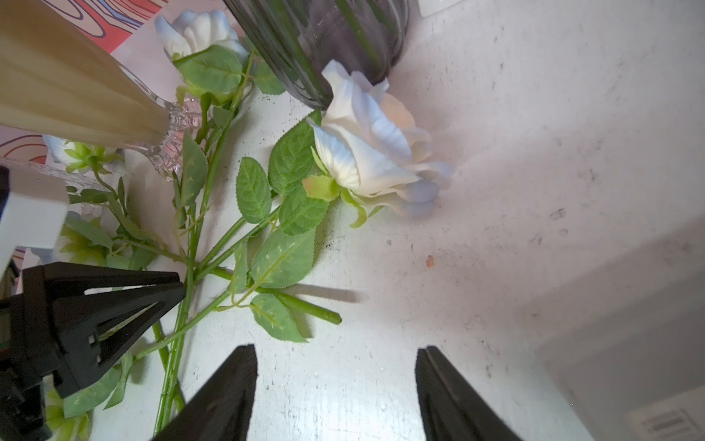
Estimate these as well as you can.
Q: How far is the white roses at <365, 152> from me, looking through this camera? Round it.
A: 0.12 metres
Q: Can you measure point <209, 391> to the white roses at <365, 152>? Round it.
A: 0.10 metres
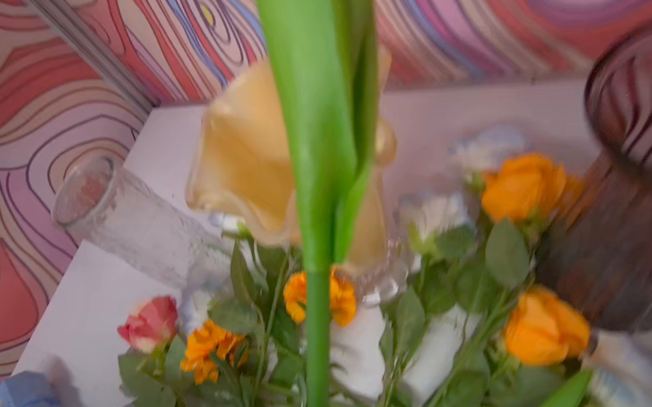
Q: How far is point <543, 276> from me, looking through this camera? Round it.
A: 0.31 metres
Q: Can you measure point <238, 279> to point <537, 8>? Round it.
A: 0.44 metres
